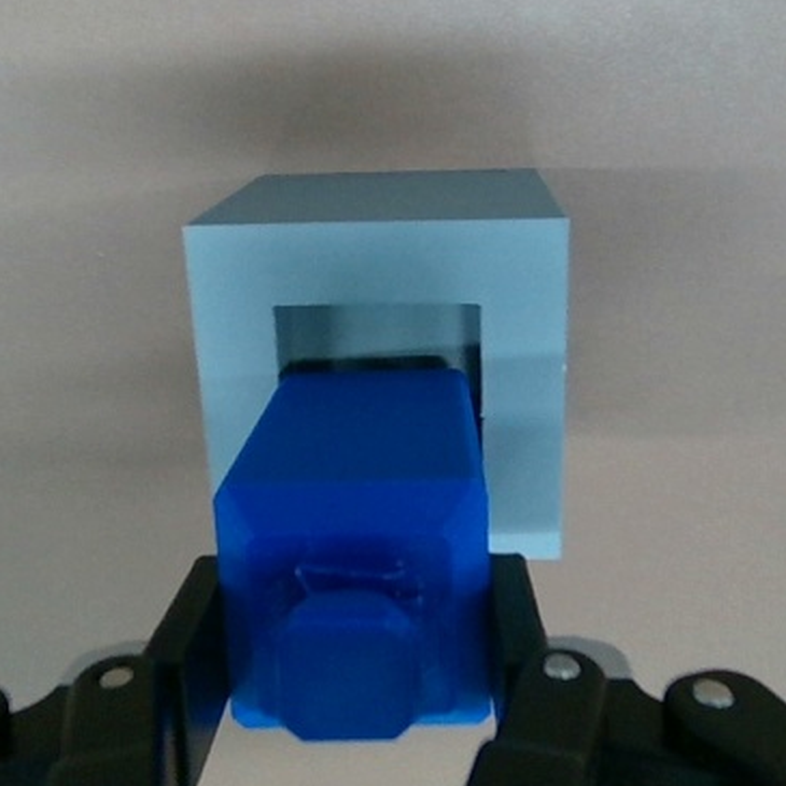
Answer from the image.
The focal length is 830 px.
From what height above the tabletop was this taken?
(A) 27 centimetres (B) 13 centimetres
A
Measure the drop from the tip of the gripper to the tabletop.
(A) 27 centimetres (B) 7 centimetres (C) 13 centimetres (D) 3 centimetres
C
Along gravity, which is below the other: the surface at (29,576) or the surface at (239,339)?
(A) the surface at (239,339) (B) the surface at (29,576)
B
